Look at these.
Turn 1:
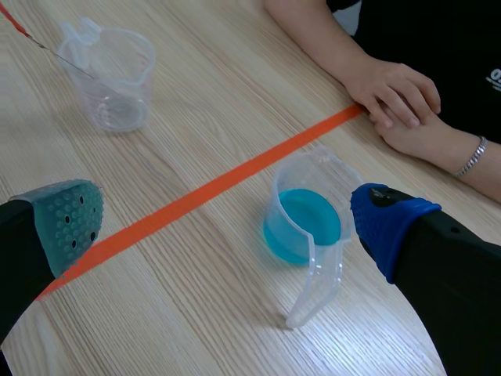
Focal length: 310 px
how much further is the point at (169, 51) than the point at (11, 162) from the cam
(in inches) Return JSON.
{"estimate_in": 6.1}
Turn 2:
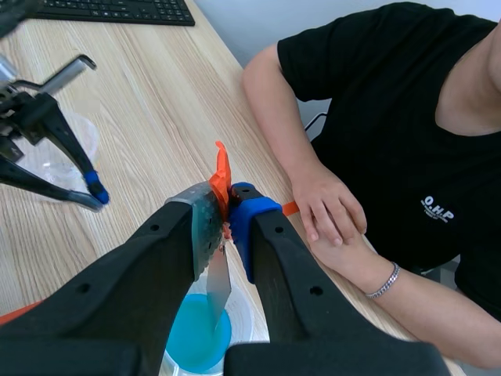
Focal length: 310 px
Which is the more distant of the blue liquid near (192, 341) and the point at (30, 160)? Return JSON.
{"estimate": "point at (30, 160)"}
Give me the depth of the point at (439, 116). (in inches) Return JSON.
{"estimate_in": 18.0}
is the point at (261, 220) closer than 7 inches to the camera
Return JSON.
{"estimate": true}
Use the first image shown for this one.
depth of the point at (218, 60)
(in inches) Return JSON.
{"estimate_in": 19.0}
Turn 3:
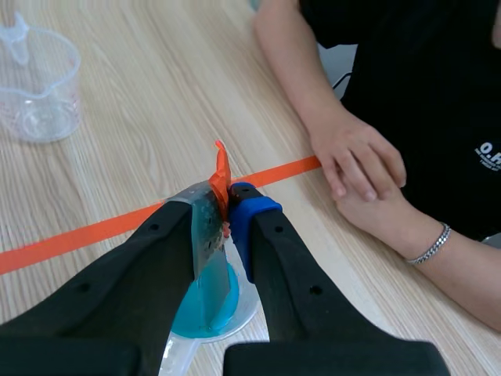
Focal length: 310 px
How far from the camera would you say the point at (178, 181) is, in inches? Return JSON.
{"estimate_in": 14.0}
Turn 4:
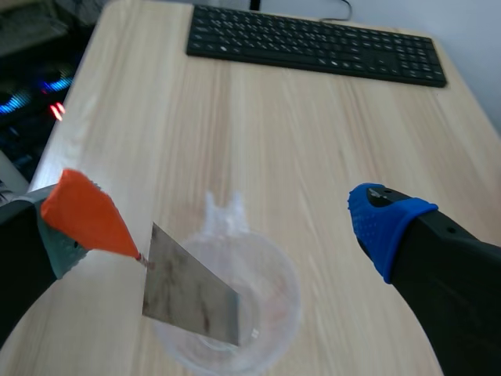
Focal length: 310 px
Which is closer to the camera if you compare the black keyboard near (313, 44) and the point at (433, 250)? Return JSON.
{"estimate": "point at (433, 250)"}
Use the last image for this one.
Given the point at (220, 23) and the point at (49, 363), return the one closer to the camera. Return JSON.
{"estimate": "point at (49, 363)"}
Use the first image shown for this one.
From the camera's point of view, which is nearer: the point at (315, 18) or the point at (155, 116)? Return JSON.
{"estimate": "point at (155, 116)"}
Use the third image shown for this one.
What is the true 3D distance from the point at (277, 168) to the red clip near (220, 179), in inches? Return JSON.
{"estimate_in": 11.4}
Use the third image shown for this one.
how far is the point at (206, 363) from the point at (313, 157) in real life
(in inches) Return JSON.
{"estimate_in": 11.3}
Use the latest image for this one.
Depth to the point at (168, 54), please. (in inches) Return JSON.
{"estimate_in": 17.3}
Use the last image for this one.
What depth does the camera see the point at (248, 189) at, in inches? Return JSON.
{"estimate_in": 13.2}
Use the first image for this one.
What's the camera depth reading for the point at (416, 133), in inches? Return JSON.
{"estimate_in": 16.2}
